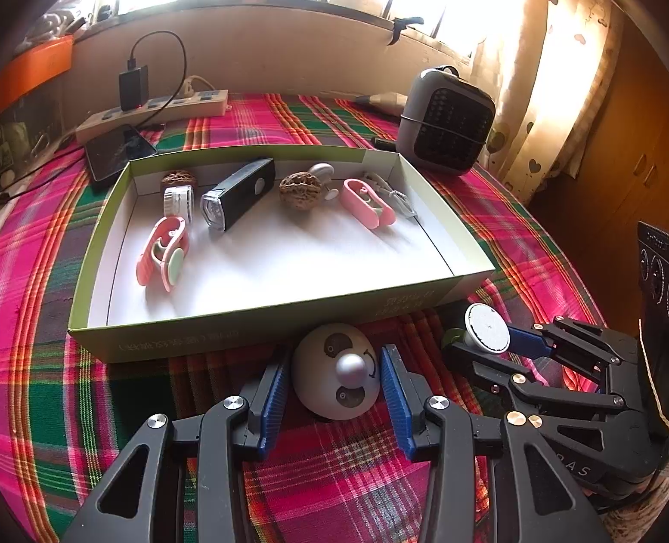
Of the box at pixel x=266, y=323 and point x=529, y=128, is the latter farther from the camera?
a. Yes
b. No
a
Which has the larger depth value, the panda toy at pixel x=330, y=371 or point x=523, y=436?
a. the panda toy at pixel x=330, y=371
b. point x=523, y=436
a
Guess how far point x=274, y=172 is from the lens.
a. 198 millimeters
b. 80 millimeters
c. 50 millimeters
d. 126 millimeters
a
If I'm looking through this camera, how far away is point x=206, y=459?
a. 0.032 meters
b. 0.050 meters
b
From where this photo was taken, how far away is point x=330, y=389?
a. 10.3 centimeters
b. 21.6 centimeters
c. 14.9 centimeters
a
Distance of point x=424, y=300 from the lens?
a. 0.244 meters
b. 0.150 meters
b
